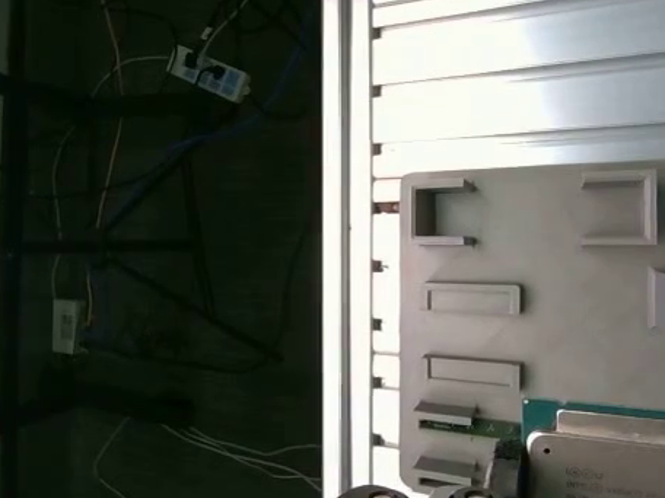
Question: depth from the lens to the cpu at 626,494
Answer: 0.127 m

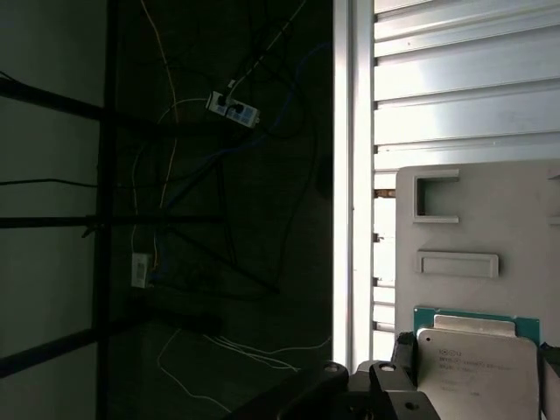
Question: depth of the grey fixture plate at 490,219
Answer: 0.250 m

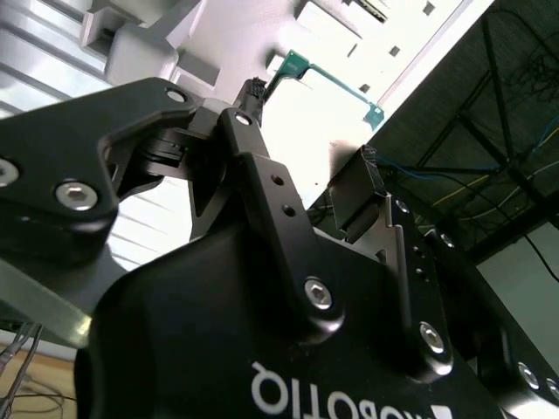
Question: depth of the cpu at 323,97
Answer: 0.138 m

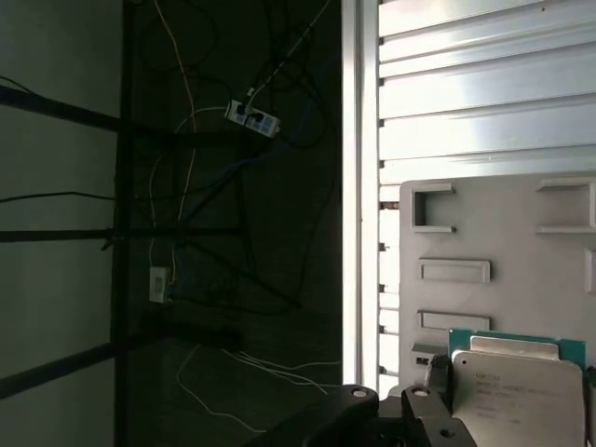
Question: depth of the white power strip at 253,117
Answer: 1.237 m

